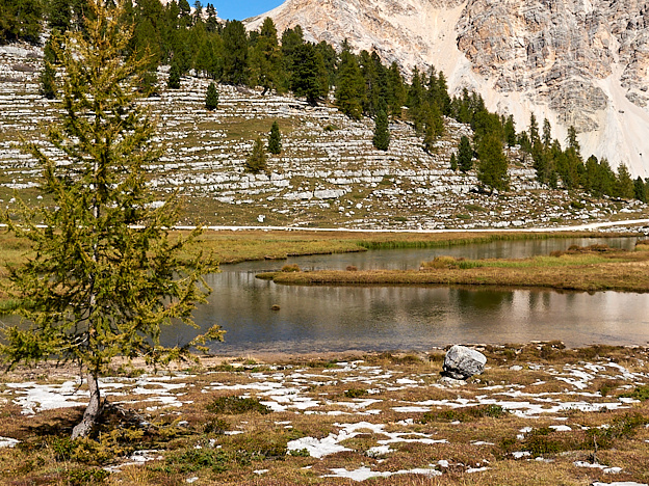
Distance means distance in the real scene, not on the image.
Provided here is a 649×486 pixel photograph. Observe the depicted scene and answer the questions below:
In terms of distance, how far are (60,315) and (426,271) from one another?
61720mm

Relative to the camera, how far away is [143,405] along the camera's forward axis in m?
28.5

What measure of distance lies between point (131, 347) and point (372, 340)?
28.5 meters

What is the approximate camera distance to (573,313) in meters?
58.9

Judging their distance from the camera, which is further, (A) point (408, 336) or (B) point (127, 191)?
(A) point (408, 336)

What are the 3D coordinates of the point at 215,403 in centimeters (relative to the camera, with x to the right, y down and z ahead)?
(-428, 601, 2818)

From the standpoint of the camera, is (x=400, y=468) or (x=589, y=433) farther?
(x=589, y=433)

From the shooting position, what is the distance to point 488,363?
39.0 meters

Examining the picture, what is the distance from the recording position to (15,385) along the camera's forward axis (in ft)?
106

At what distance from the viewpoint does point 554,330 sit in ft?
168

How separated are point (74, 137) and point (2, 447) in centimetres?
954

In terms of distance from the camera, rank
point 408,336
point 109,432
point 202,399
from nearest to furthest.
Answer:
point 109,432 → point 202,399 → point 408,336

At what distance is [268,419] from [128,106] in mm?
11826

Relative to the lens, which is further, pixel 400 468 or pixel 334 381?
pixel 334 381

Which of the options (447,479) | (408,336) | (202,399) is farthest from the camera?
(408,336)

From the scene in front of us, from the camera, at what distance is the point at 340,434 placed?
23.7 metres

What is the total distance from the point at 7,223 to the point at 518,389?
21.8 m

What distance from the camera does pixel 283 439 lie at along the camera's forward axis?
22.5m

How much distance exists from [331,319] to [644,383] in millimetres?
24849

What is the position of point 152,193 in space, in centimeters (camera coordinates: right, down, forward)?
(-545, -158, 2225)

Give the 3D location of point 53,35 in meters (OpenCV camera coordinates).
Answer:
(-9.38, -7.14, 23.68)

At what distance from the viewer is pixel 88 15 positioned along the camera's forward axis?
2127cm

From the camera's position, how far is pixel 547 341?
46829mm
